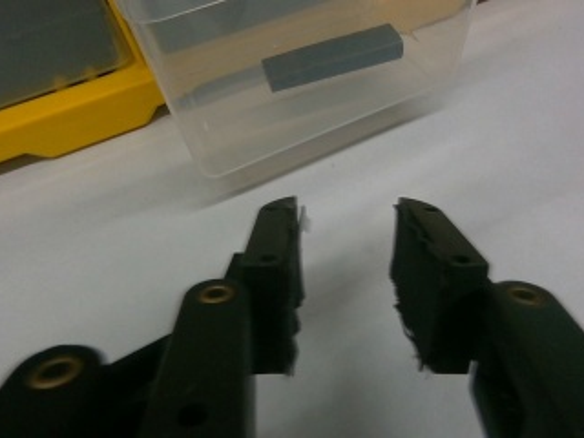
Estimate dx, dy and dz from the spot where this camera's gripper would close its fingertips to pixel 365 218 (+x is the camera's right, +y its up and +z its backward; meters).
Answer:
(0.015, 0.008, -0.047)

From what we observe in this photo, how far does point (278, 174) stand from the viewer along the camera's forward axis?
0.18m

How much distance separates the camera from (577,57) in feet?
0.65

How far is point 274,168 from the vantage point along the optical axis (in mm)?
180

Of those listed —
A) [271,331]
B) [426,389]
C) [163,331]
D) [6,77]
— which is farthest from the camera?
[6,77]

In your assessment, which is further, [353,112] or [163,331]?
[353,112]

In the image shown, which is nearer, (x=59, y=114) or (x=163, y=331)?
(x=163, y=331)

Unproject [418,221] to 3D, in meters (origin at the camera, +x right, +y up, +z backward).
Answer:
(0.029, -0.001, -0.090)

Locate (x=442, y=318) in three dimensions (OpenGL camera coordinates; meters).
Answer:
(0.030, -0.020, -0.077)

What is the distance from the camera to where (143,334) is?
0.470 ft

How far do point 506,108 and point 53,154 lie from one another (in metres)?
0.22

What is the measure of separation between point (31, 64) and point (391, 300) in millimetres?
182

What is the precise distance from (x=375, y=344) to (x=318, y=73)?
0.11m

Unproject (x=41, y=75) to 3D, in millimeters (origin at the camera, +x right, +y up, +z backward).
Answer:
(-113, 65, -183)

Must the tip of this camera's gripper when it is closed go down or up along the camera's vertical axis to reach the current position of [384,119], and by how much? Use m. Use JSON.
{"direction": "up", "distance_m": 0.056}

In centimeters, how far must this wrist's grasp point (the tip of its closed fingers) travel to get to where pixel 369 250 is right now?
4.1

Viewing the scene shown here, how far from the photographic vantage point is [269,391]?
0.417 ft

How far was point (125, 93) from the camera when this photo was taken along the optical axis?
0.19 meters

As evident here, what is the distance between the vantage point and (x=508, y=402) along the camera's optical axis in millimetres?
64

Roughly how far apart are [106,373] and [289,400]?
0.08m

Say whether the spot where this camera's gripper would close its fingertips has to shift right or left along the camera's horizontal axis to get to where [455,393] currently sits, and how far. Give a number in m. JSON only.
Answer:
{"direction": "right", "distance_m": 0.036}

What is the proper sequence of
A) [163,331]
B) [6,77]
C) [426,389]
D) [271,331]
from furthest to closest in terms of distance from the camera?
[6,77] → [163,331] → [426,389] → [271,331]

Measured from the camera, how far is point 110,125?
7.81 inches

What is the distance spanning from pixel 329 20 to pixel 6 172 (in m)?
0.18

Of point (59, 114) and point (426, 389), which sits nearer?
point (426, 389)

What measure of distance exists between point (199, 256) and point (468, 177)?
0.12 meters

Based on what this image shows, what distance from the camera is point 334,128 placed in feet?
0.62
